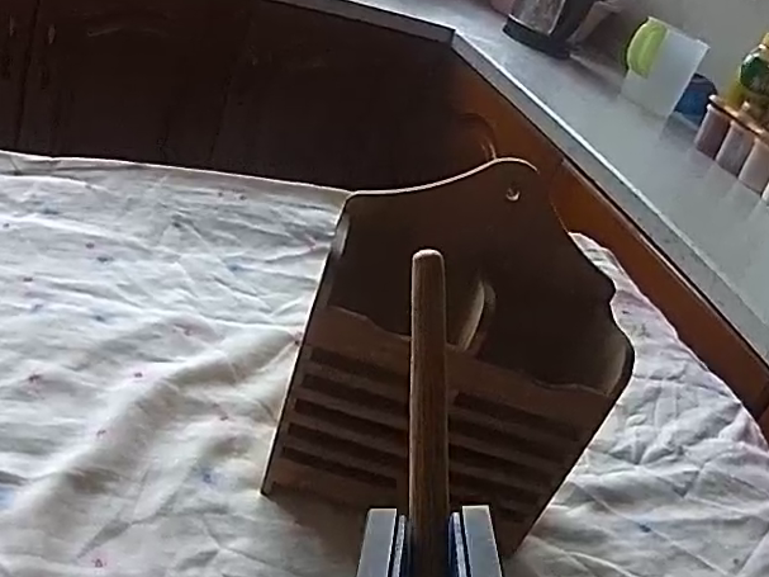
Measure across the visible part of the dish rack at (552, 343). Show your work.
True span ≈ 14.6 cm
Edges: (313, 303), (621, 392)
Span in the image = √((621 - 313)² + (392 - 303)²) = 321 px
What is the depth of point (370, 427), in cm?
36.5
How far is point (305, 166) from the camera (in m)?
1.409
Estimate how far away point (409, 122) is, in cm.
140.8
